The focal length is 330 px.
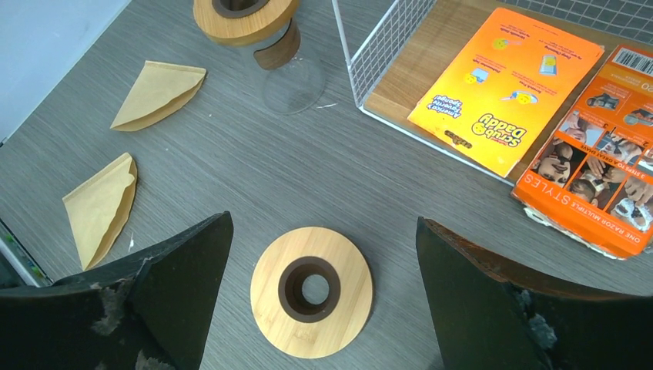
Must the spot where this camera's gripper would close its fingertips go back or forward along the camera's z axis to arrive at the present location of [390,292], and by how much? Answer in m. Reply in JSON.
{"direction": "forward", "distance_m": 0.171}

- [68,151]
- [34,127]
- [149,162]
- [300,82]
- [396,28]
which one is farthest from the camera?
[34,127]

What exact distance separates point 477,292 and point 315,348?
24.5cm

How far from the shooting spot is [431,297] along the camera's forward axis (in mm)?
127

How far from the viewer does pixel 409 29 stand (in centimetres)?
38.1

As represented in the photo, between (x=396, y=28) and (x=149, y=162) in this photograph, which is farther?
(x=149, y=162)

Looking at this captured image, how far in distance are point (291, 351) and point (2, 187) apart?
0.506 metres

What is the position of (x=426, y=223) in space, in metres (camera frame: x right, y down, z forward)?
(0.040, 0.015, 0.135)

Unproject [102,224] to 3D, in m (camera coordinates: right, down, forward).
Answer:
(-0.277, 0.047, 0.404)

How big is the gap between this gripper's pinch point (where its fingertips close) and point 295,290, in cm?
20.3

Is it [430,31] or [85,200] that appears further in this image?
[85,200]

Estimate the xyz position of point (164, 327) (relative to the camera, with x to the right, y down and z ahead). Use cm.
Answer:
(-4.5, 3.9, 9.1)

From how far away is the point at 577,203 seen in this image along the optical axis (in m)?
0.274

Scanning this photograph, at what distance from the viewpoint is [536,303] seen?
0.210ft

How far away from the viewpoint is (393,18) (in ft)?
1.121

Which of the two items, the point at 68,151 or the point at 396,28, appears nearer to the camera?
the point at 396,28

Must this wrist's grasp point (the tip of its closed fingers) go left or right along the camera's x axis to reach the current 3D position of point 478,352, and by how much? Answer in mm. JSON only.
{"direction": "right", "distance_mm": 43}

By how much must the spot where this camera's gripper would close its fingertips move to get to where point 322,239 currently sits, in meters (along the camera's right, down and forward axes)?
(-0.003, 0.035, 0.177)

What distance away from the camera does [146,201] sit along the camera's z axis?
420 mm

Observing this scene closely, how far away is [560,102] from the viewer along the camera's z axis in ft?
0.935

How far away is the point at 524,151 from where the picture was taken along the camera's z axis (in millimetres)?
280

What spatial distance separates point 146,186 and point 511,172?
0.421 m

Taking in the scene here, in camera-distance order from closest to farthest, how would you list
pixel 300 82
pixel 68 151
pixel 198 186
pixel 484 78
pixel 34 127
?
pixel 484 78, pixel 300 82, pixel 198 186, pixel 68 151, pixel 34 127

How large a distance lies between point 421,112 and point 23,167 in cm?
57.1

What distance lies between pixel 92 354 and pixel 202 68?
464 millimetres

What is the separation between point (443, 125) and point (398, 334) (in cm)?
19.8

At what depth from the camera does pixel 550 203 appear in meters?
0.280
